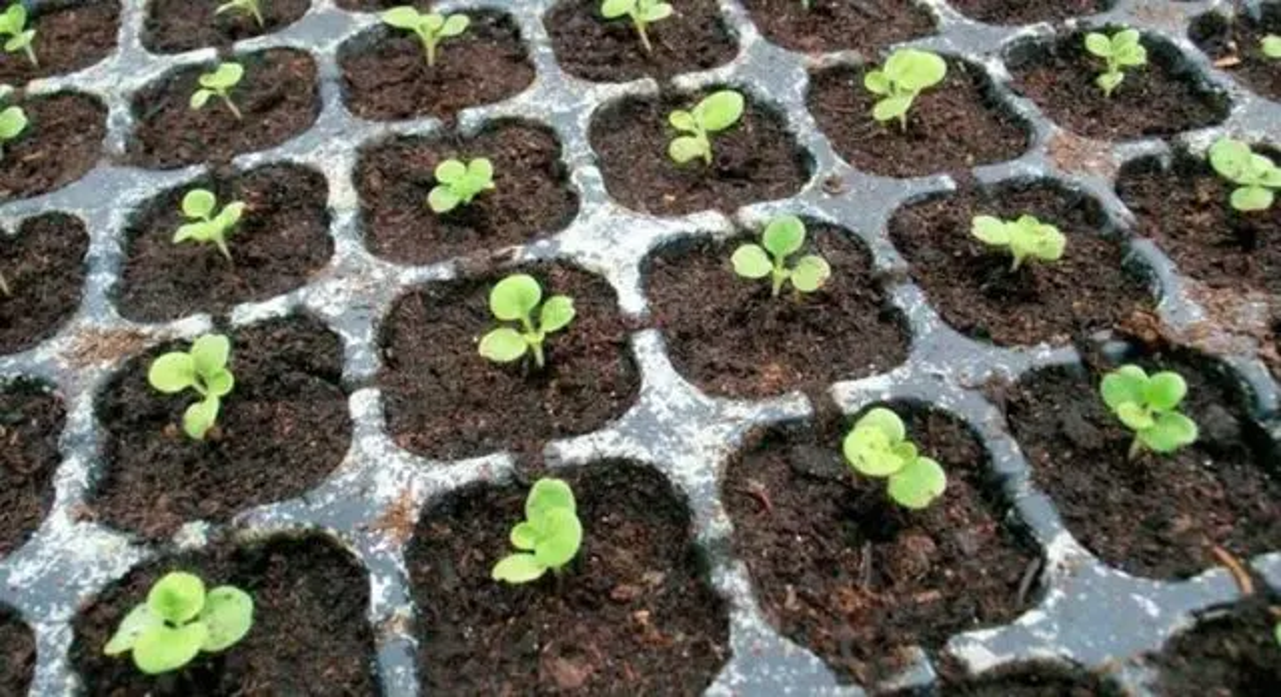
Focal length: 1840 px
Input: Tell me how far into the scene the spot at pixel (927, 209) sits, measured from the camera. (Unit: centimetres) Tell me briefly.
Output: The camera sees the spot at pixel (927, 209) at a depth of 29 cm.
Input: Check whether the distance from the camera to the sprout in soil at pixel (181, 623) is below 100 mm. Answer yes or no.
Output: No.
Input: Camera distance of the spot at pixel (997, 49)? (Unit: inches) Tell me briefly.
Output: The spot at pixel (997, 49) appears at a camera distance of 12 in.
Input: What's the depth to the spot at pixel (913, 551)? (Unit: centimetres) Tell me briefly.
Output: From the viewpoint of this photo, the spot at pixel (913, 551) is 25 cm away.
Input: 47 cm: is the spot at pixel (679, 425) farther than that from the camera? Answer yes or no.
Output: No.
